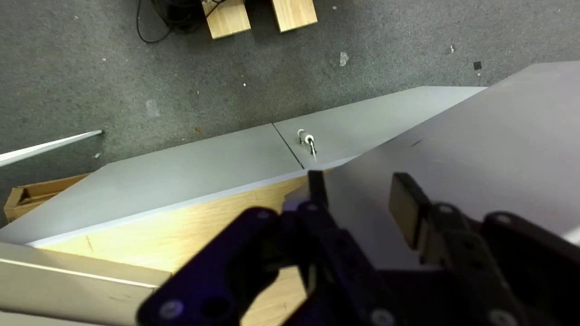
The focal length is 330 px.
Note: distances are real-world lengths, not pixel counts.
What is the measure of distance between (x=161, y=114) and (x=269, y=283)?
129.1cm

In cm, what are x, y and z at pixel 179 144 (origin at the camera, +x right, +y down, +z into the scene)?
(-44.8, -7.5, 132.4)

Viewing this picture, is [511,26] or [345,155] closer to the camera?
[345,155]

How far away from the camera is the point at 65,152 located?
4.163 feet

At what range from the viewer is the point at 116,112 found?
126.4 centimetres

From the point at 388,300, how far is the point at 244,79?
1303mm

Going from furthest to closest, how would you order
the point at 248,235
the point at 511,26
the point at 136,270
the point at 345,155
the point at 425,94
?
the point at 511,26
the point at 425,94
the point at 345,155
the point at 136,270
the point at 248,235

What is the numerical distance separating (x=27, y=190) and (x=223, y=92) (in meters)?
0.798

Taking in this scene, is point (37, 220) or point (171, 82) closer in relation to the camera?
point (37, 220)

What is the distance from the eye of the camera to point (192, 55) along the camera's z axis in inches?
49.68

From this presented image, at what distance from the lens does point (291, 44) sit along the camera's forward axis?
1.310 m

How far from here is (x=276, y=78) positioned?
132.8 centimetres

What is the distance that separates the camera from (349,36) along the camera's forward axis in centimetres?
134.0

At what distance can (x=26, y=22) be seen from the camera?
116.7cm

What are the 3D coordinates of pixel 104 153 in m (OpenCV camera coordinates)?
(-0.725, -0.036, 1.289)

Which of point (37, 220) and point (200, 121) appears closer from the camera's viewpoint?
point (37, 220)

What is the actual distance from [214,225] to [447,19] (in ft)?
4.518

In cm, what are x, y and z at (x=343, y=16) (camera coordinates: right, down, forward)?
(20.5, -58.3, 132.0)

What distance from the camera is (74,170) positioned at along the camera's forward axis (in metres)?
1.285

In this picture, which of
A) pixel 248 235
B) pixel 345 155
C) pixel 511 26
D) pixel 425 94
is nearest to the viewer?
pixel 248 235

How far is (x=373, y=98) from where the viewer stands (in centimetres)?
130.3

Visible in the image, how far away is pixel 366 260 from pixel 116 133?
1.385 m

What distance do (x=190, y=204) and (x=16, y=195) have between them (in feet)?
3.644
